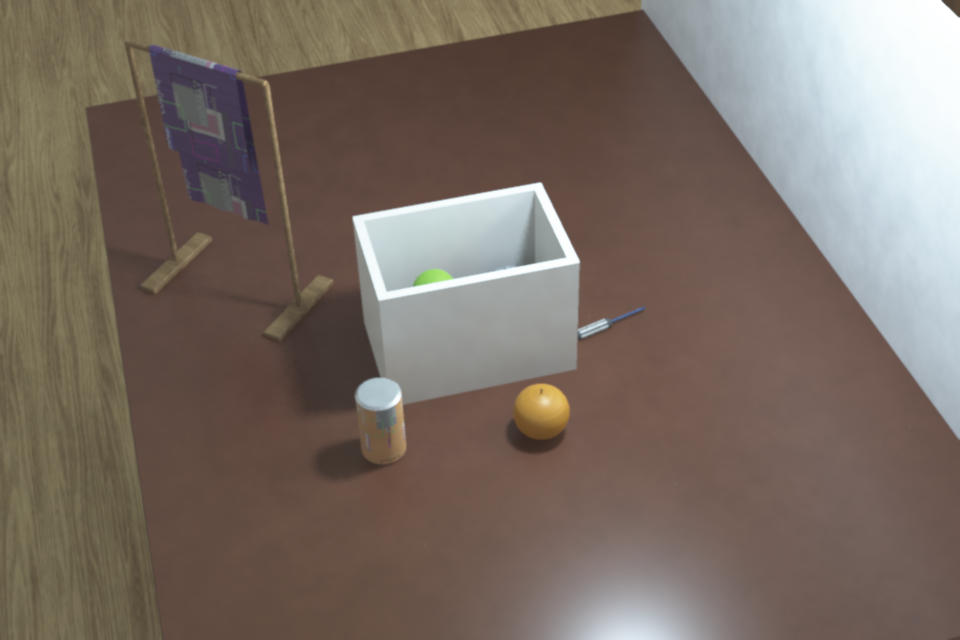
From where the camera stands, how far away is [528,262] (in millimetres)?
2301

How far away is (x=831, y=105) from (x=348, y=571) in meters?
1.06

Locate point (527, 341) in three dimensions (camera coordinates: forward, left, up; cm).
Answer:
(215.3, -7.2, -3.3)

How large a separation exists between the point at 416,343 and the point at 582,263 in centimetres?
43.3

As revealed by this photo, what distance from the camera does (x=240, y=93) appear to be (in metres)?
2.09

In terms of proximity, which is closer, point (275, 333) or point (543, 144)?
point (275, 333)

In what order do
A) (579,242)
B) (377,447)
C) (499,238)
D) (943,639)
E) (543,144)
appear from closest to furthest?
(943,639) < (377,447) < (499,238) < (579,242) < (543,144)

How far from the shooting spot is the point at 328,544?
1.98 meters

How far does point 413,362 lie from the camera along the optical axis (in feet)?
6.96

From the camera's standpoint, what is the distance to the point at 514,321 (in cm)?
211.8

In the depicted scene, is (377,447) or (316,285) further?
(316,285)

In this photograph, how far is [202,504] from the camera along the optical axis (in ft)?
6.69

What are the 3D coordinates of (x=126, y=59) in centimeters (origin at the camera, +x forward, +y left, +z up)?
(446.6, 111.5, 82.2)

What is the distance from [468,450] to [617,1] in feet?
9.42

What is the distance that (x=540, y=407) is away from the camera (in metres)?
2.06

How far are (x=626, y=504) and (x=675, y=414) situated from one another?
0.641ft

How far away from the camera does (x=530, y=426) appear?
6.792ft
